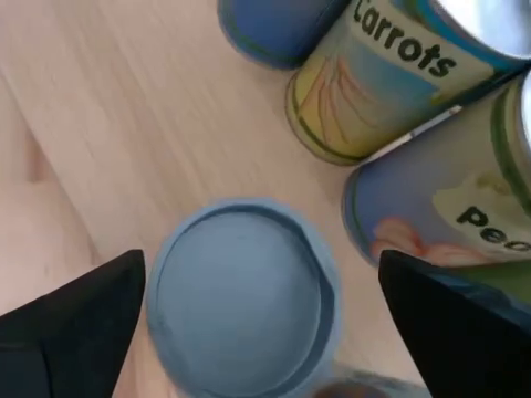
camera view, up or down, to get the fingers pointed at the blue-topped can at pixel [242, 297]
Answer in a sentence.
In this camera frame, the fingers aim at the blue-topped can at pixel [242, 297] once they move down.
